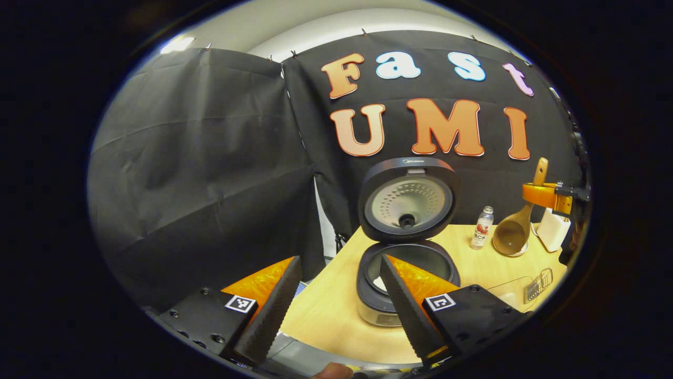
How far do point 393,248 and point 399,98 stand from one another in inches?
28.76

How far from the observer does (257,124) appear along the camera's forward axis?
2.392ft

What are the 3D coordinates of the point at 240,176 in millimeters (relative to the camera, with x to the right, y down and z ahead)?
(-420, -71, 640)

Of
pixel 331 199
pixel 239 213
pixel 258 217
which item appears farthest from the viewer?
pixel 331 199

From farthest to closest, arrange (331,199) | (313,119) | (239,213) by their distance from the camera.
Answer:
(331,199)
(313,119)
(239,213)

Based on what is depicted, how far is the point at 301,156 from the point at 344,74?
2.100ft

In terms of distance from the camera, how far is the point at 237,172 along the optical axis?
2.062 ft

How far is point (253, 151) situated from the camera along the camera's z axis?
27.96 inches

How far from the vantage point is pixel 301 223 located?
1.04m

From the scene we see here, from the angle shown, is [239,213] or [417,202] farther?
[239,213]

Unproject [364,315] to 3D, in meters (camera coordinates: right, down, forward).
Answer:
(0.065, 0.349, 0.304)

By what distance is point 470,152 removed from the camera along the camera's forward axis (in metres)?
0.55

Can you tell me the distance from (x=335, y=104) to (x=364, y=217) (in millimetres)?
810

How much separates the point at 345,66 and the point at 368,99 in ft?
0.99

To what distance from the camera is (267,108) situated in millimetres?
793

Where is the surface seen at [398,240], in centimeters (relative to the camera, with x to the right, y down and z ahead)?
(16.0, 14.6, 40.3)

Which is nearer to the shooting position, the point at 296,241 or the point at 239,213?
the point at 239,213

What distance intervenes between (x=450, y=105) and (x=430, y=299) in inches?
31.89

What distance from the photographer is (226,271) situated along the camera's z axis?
52.3 cm

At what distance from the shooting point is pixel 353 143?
0.90 m

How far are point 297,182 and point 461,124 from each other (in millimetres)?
940

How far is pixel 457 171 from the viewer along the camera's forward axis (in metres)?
0.62

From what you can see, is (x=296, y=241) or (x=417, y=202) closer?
(x=417, y=202)
